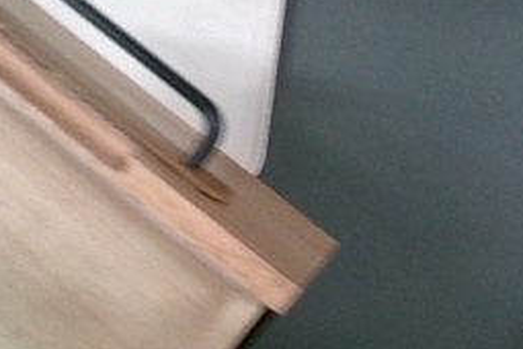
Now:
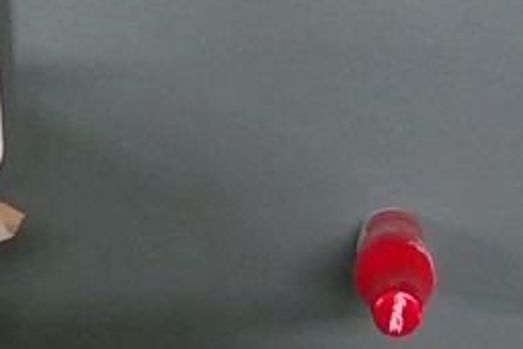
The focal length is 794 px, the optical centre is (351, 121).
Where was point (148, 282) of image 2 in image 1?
[375, 310]
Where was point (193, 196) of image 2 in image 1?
[436, 235]
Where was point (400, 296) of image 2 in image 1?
out of view
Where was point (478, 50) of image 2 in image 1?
out of view
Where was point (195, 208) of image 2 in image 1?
[436, 247]
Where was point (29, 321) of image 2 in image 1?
hidden
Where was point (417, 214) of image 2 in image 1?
out of view
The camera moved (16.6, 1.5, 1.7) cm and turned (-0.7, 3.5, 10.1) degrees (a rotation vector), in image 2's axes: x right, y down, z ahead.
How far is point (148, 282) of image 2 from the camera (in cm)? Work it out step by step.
Match in image 1: (375, 310)
Lens distortion: small
Corrected for the turn = (375, 310) rotated by (0.7, -3.5, -10.1) degrees = (359, 297)
Parallax in x = 359 − 148 = 211 px
Pixels from centre = 359 − 351 = 8 px
Depth = (focal length × move right − pixels from centre × move ahead) ÷ parallax = (794 × 16.6 − 8 × 1.7) ÷ 211 = (13180.4 − 13.6) ÷ 211 = 13166.8 ÷ 211 = 62.4 cm
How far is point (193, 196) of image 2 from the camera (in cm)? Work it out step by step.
Match in image 1: (436, 235)
Lens distortion: small
Corrected for the turn = (436, 235) rotated by (0.7, -3.5, -10.1) degrees = (405, 212)
Parallax in x = 405 − 193 = 212 px
Pixels from centre = 405 − 351 = 54 px
Depth = (focal length × move right − pixels from centre × move ahead) ÷ parallax = (794 × 16.6 − 54 × 1.7) ÷ 212 = (13180.4 − 91.8) ÷ 212 = 13088.6 ÷ 212 = 61.7 cm
